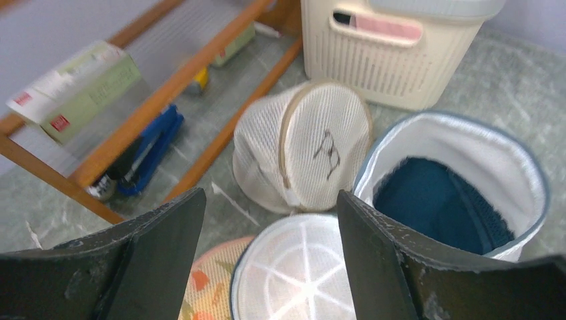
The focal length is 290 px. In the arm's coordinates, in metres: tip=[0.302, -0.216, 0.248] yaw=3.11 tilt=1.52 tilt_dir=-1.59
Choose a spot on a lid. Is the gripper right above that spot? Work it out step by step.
Lid: at (290, 283)
Where the gripper would land: (292, 279)
Error right in the picture ≈ -0.002 m
Error up in the picture ≈ -0.003 m
Picture right, in the arm's axes = (cos(yaw), sin(yaw)) = (cos(3.11), sin(3.11)) = (-1.000, 0.032)
Picture up, in the arm's axes = (-sin(yaw), cos(yaw)) = (-0.032, -1.000)
Move = error right * picture right + error up * picture up = -0.002 * (-1.000, 0.032) + (-0.003) * (-0.032, -1.000) = (0.002, 0.003) m
Target = tip + move = (0.302, -0.216) + (0.002, 0.003) = (0.304, -0.213) m
Distance to move = sqrt(0.002^2 + 0.003^2) = 0.004 m
Lined up (within 0.02 m)? 0.004 < 0.02, so yes
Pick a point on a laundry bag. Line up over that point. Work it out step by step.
Laundry bag: at (303, 130)
Where the gripper would land: (292, 279)
Error right in the picture ≈ 0.018 m
Error up in the picture ≈ 0.133 m
Picture right, in the arm's axes = (cos(yaw), sin(yaw)) = (cos(3.11), sin(3.11)) = (-1.000, 0.032)
Picture up, in the arm's axes = (-sin(yaw), cos(yaw)) = (-0.032, -1.000)
Move = error right * picture right + error up * picture up = 0.018 * (-1.000, 0.032) + 0.133 * (-0.032, -1.000) = (-0.022, -0.132) m
Target = tip + move = (0.302, -0.216) + (-0.022, -0.132) = (0.280, -0.348) m
Distance to move = sqrt((-0.022)^2 + (-0.132)^2) = 0.134 m
Already lined up (within 0.02 m)? 0.134 >= 0.02, so no
